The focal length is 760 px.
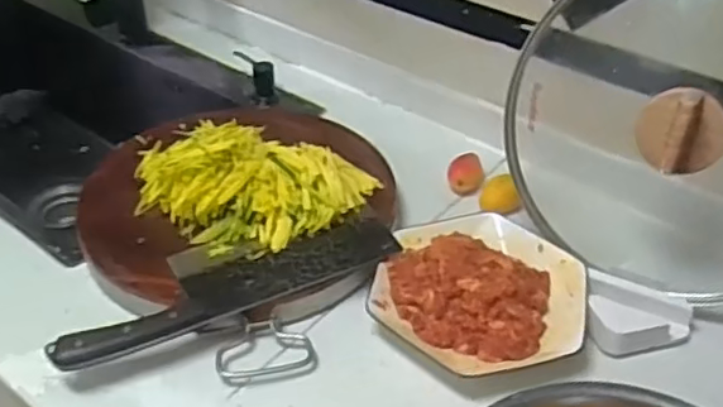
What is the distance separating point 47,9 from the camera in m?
1.351

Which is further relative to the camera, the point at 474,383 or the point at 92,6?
the point at 92,6

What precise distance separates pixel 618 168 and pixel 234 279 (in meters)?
0.435

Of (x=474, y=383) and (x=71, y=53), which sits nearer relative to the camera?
(x=474, y=383)

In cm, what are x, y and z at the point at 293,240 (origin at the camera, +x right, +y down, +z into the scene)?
(-6.6, 3.6, 73.4)

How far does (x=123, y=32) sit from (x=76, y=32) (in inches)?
12.06

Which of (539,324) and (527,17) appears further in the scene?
(527,17)

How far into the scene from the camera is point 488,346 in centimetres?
64.5

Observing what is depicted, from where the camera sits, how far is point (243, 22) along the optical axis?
44.39 inches

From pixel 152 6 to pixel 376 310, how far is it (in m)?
0.742

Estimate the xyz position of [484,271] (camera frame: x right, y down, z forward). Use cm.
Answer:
(11.4, 6.3, 69.9)

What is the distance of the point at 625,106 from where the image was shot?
780mm

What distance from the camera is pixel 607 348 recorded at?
0.671 m

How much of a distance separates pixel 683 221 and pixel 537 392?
1.142 feet

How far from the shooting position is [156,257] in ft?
2.348

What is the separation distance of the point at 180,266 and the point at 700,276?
20.81 inches

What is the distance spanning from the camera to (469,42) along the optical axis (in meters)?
0.880

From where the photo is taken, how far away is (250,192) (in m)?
0.746

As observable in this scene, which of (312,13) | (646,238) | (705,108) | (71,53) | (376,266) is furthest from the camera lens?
(71,53)

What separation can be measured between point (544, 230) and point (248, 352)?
31.5cm

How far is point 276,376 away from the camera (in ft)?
2.173

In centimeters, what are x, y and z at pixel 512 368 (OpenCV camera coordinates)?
(12.9, 14.1, 64.4)

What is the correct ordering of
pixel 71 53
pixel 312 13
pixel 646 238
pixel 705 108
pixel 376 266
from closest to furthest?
pixel 705 108
pixel 376 266
pixel 646 238
pixel 312 13
pixel 71 53
